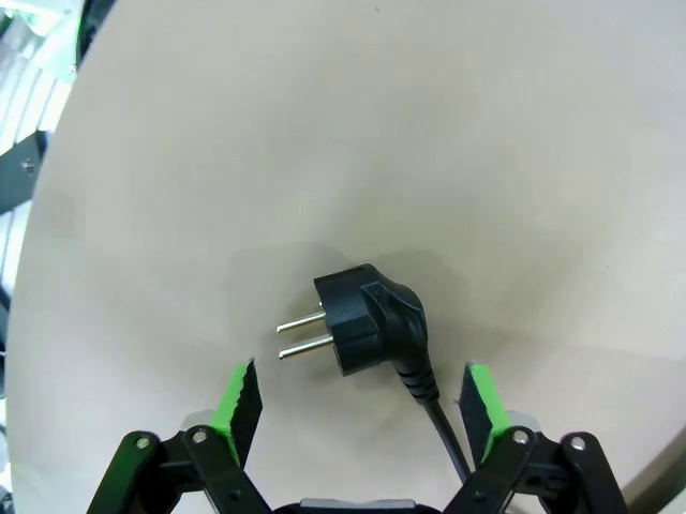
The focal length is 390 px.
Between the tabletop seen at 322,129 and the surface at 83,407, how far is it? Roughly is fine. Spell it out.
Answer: eight inches
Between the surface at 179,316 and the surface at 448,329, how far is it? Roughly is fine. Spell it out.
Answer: five inches
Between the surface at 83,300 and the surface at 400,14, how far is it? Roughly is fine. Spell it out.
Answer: eight inches
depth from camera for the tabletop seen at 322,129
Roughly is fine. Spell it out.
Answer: five inches
